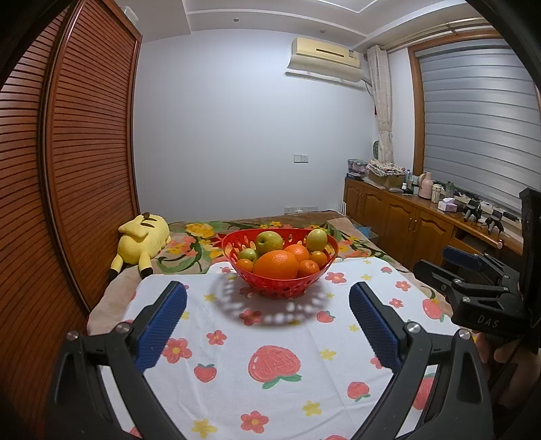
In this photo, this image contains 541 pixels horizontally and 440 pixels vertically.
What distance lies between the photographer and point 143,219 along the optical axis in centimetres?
103.8

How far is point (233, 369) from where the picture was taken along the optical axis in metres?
0.255

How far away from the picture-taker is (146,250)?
0.887 metres

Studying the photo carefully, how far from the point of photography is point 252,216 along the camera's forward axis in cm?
239.6

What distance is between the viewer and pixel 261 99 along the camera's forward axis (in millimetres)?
1922

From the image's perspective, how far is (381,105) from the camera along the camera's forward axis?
1.788 metres

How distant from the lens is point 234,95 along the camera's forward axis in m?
1.850

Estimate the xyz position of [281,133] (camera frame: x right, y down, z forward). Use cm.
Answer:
(14.3, -98.3, 210.5)

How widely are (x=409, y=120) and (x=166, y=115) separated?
257.7cm

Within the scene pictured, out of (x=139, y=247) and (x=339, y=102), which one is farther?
(x=339, y=102)

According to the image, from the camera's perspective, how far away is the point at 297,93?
1.958 meters

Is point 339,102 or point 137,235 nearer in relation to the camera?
point 137,235

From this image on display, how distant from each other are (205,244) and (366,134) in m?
2.315

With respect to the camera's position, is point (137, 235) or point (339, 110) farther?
point (339, 110)

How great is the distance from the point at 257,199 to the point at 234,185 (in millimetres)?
306

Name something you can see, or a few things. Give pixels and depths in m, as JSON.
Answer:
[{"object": "white cloth", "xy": [287, 379], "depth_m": 0.240}, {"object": "red basket", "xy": [281, 288], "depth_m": 0.363}, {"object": "yellow plush toy", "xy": [144, 244], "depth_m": 0.888}]

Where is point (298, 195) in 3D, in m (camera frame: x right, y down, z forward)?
(0.349, -0.341, 2.409)

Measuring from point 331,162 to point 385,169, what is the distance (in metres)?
0.766
